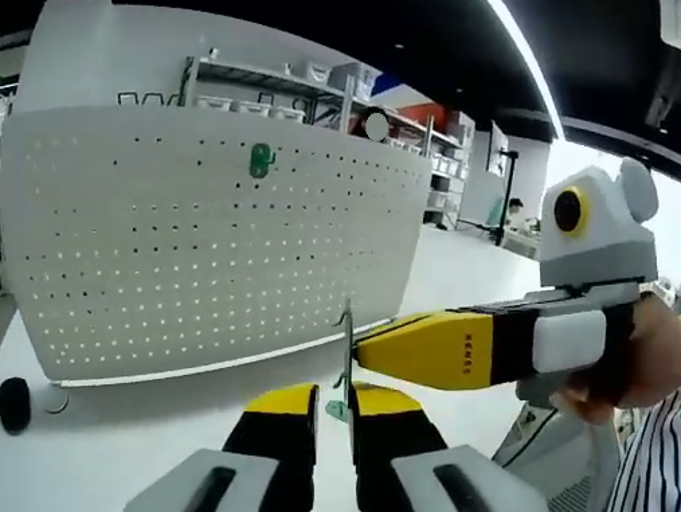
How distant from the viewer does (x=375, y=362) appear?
0.099 m

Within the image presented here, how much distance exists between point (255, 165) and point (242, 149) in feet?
0.091

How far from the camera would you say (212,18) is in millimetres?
1836

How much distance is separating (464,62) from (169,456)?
4.165 metres

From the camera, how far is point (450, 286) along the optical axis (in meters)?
0.919

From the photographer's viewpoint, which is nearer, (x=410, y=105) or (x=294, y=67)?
(x=294, y=67)

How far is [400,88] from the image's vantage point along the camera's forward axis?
3.592 metres

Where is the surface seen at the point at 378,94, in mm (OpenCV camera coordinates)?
(531, -2182, 3405)

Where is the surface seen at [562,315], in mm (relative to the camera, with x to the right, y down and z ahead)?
(82, 22, 80)

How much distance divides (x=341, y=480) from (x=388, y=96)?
4.198m

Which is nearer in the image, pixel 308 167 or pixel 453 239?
pixel 308 167

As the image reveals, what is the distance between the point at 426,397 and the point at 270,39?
3258mm

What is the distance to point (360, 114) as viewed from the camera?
9.374 ft

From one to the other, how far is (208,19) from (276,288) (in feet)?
9.732

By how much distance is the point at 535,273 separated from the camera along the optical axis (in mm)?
1300

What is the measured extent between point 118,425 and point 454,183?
511.5cm

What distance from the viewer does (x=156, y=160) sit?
0.836 feet

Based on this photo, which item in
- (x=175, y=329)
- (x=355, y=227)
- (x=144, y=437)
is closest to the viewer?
(x=144, y=437)

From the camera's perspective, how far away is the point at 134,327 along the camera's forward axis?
0.971 feet

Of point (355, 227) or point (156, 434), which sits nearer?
point (156, 434)

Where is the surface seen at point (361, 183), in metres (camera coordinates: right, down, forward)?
(0.035, -0.117, 0.451)

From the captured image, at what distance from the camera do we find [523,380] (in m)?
0.090

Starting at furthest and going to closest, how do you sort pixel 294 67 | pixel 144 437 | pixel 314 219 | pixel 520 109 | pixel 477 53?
1. pixel 520 109
2. pixel 477 53
3. pixel 294 67
4. pixel 314 219
5. pixel 144 437
